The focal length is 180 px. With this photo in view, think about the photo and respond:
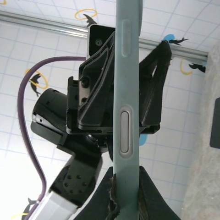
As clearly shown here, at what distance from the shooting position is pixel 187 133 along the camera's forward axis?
709 mm

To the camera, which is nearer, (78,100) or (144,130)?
(78,100)

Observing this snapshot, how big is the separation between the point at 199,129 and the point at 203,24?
0.35 metres

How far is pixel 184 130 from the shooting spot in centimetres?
71.1

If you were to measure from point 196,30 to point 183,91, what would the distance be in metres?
0.24

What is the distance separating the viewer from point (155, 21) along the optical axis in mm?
602

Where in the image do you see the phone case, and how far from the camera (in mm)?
[125,69], 78 mm

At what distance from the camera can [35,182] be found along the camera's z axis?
28.57 inches

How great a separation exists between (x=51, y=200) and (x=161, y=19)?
0.60 meters

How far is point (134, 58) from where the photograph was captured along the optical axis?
0.08m

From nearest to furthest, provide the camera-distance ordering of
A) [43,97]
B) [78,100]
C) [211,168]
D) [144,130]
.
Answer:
[78,100]
[144,130]
[43,97]
[211,168]

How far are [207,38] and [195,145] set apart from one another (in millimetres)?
389

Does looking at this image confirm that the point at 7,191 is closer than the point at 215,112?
No

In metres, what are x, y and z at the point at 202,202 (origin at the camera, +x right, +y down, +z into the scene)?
(0.266, 0.267, 0.495)

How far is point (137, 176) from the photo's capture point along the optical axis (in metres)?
0.07

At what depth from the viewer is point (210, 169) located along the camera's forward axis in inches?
19.21

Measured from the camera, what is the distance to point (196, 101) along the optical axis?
0.72 m

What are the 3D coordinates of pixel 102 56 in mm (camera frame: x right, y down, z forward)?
(-6, -43, 145)
